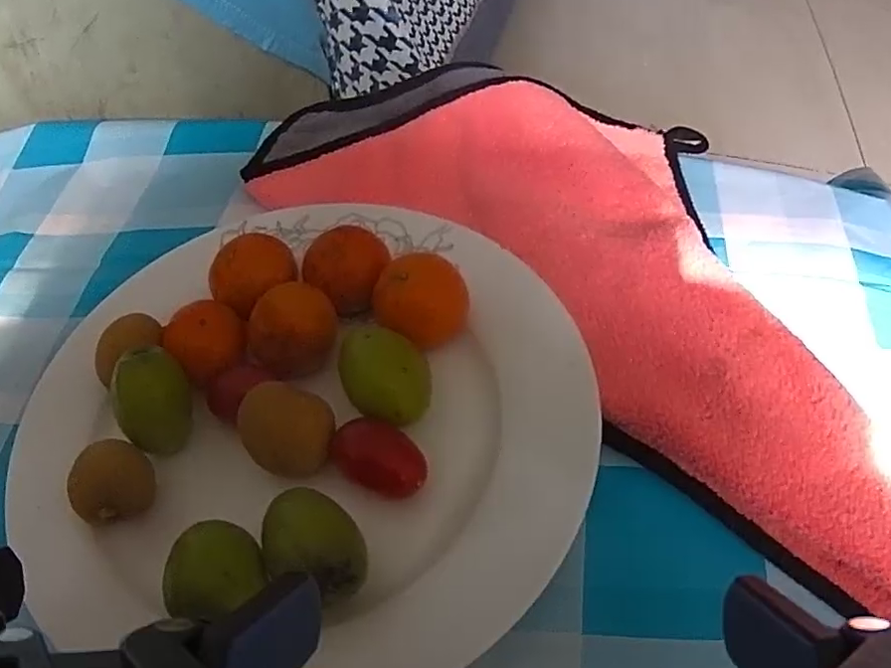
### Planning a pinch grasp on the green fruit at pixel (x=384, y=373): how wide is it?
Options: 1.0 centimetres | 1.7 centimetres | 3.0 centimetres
3.0 centimetres

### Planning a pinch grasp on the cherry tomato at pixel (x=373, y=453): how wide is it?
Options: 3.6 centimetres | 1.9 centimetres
1.9 centimetres

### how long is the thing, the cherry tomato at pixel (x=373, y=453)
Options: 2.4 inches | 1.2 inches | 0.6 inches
1.2 inches

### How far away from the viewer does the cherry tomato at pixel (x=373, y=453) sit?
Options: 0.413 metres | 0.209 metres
0.209 metres

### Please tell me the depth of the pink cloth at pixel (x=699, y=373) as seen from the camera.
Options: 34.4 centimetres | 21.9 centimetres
21.9 centimetres

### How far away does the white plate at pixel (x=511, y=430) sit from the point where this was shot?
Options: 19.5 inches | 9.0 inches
9.0 inches

